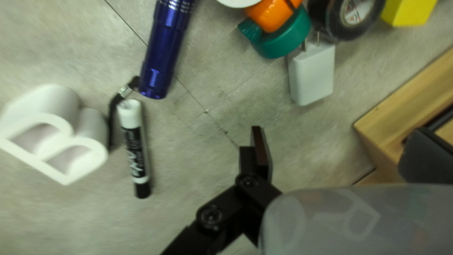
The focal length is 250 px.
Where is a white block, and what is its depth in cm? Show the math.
Position in the image: (54, 133)
Endpoints: (35, 168), (78, 95)
Size in pixels = √((78 − 35)² + (168 − 95)²) = 85 px
Actual size ≈ 6.1 cm
Distance = focal length × actual size / size in pixels = 250 × 6.1 / 85 = 17.9 cm
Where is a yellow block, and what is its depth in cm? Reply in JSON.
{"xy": [404, 12], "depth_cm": 21.6}
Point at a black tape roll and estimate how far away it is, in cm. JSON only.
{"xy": [343, 18], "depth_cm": 20.4}
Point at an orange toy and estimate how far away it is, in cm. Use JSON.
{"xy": [271, 11], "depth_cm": 17.8}
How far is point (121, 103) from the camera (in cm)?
21.1
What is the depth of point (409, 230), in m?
0.07
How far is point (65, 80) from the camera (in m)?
0.19
